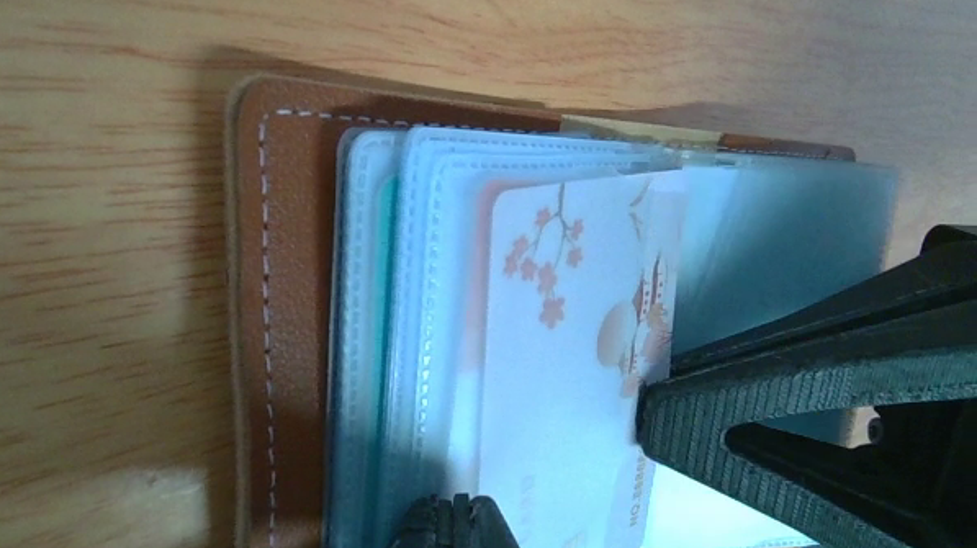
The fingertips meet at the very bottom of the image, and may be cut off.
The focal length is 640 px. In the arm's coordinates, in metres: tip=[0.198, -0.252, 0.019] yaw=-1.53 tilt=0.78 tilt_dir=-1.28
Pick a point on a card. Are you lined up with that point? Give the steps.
Card: pixel (581, 252)
Where the gripper would land if lowered straight down: (399, 497)
Offset right in the image ~ 0.029 m
Offset up in the image ~ 0.039 m
Image right, in the arm's axes = (cos(yaw), sin(yaw)) = (cos(-1.53), sin(-1.53)) = (0.041, -0.999)
Image up, in the arm's axes = (-sin(yaw), cos(yaw)) = (0.999, 0.041)
Move = offset right * image right + offset up * image up = 0.029 * (0.041, -0.999) + 0.039 * (0.999, 0.041) = (0.040, -0.027) m
Target = tip + move = (0.198, -0.252) + (0.040, -0.027) = (0.238, -0.279) m
Length of the move = sqrt(0.040**2 + (-0.027)**2) = 0.048 m
Lined up (within 0.02 m)? 0.048 >= 0.02, so no
